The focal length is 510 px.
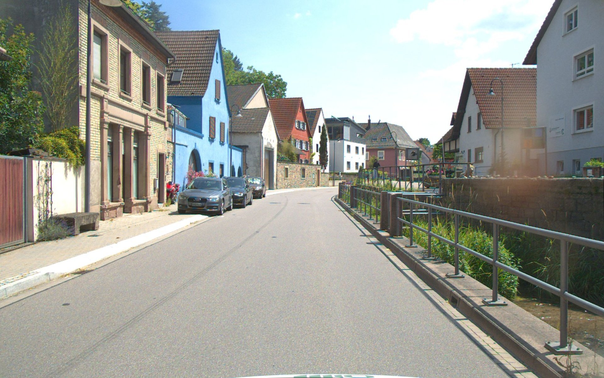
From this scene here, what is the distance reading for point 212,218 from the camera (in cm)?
1961

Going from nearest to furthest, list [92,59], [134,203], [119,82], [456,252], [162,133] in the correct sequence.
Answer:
[456,252] < [92,59] < [119,82] < [134,203] < [162,133]

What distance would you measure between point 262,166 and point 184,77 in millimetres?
16394

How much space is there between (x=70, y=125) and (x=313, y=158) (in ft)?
193

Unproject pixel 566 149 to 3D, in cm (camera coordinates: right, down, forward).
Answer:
(1429, -192, 2795)

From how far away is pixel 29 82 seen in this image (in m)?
14.7

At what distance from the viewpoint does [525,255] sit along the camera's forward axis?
1074 centimetres

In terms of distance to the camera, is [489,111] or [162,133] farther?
[489,111]

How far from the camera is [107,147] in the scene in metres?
17.0

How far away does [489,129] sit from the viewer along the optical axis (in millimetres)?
38914

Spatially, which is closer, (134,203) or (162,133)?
(134,203)

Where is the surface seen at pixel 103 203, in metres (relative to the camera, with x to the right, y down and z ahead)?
(-6.66, 0.54, 16.61)

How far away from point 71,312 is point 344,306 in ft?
10.9

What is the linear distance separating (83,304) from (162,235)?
290 inches

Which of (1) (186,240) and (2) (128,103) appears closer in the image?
(1) (186,240)

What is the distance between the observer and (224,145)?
40835mm

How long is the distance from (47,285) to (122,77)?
520 inches

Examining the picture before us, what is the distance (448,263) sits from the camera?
9.32 meters

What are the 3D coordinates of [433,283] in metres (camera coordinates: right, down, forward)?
(2.04, 1.49, 8.17)

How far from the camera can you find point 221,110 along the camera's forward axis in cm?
3960

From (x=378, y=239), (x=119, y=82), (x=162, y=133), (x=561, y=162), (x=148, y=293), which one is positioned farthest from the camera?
(x=561, y=162)

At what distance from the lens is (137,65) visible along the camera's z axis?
20.1 m

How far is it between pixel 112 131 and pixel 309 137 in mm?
55464
